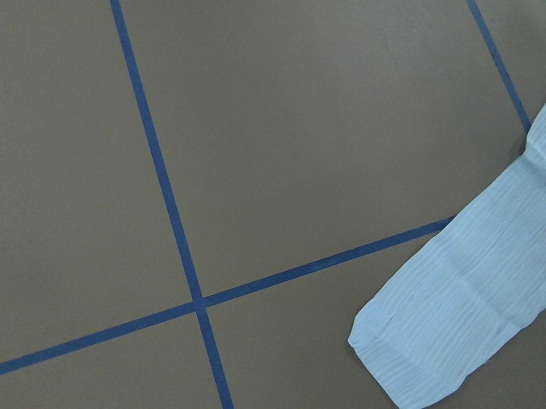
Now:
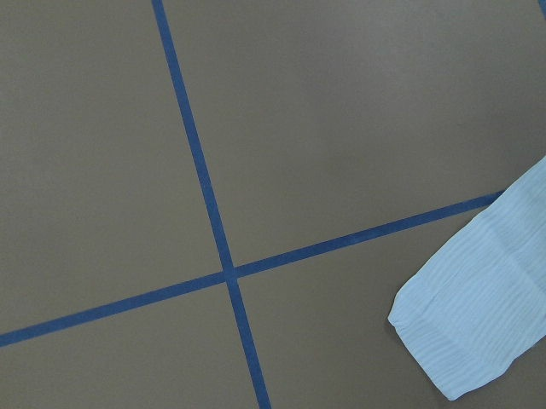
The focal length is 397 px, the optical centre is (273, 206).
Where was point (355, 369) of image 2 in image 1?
[318, 389]
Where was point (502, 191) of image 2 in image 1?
[453, 216]
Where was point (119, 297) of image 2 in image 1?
[97, 329]
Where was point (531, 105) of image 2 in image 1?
[479, 134]
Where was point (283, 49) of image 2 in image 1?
[245, 93]
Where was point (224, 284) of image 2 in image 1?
[194, 313]
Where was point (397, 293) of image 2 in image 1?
[355, 316]
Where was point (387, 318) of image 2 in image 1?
[347, 340]
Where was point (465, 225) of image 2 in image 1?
[419, 250]
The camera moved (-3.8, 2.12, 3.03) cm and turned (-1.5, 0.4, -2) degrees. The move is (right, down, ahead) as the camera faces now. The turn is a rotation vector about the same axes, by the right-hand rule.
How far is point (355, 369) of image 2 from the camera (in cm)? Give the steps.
In image 1: (318, 389)
Lens distortion: small
With the camera's turn undone = (318, 389) rotated by (1.5, -0.4, 2) degrees = (309, 378)
Parallax in x = 309 − 355 = -46 px
Pixels from centre = 309 − 273 = 36 px
Depth = (focal length × move right − pixels from centre × move ahead) ÷ parallax = (397 × (-3.8) − 36 × 3.03) ÷ (-46) = (-1508.6 − 109.08) ÷ (-46) = -1617.68 ÷ (-46) = 35.2 cm
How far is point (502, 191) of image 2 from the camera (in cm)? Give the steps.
In image 1: (453, 216)
Lens distortion: small
With the camera's turn undone = (453, 216) rotated by (1.5, -0.4, 2) degrees = (449, 212)
Parallax in x = 449 − 502 = -53 px
Pixels from centre = 449 − 273 = 176 px
Depth = (focal length × move right − pixels from centre × move ahead) ÷ parallax = (397 × (-3.8) − 176 × 3.03) ÷ (-53) = (-1508.6 − 533.28) ÷ (-53) = -2041.88 ÷ (-53) = 38.5 cm
